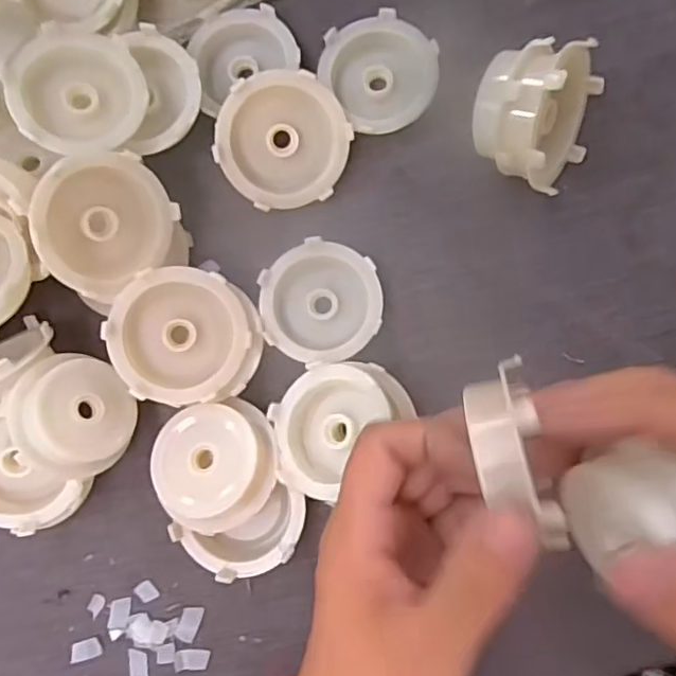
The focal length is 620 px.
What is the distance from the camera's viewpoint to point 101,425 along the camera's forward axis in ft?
0.866

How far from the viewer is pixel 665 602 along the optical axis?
0.530 ft

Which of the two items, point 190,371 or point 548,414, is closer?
point 548,414

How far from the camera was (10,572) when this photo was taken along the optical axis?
295 millimetres

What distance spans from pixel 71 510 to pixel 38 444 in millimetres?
41

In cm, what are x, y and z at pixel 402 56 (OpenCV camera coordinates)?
(3.0, -13.1, 28.7)

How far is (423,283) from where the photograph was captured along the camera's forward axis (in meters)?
0.288

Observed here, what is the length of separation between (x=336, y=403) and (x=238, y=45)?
0.590ft

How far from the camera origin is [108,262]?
27.4 cm

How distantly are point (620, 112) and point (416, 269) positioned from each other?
0.118m

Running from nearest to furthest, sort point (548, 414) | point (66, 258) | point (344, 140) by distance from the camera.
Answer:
1. point (548, 414)
2. point (66, 258)
3. point (344, 140)

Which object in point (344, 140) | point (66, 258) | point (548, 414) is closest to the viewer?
point (548, 414)

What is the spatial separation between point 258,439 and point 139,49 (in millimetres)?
177

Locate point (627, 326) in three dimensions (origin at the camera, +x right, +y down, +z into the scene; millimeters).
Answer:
(129, -5, 277)

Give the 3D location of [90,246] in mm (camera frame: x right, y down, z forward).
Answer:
(-105, -39, 265)

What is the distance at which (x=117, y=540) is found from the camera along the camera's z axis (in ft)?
0.961

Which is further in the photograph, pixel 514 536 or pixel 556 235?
pixel 556 235

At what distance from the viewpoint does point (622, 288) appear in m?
0.279

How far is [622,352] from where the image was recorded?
0.276 m

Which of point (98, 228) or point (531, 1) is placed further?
point (531, 1)

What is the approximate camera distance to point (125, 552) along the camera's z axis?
0.293 metres

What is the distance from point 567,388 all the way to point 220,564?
0.171 metres

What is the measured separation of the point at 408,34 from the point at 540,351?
0.516 feet
